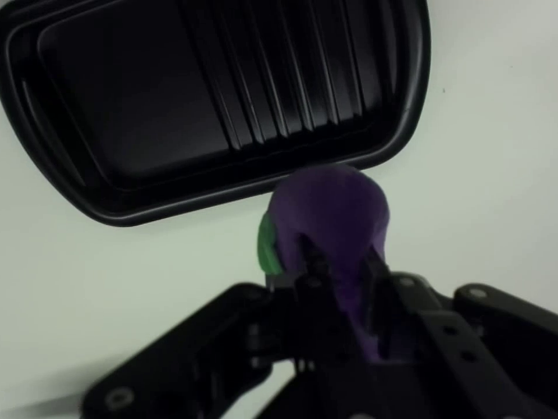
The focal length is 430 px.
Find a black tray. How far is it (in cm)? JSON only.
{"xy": [178, 98], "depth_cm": 28.7}
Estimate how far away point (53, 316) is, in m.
0.398
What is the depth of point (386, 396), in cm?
8.6
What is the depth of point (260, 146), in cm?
30.0
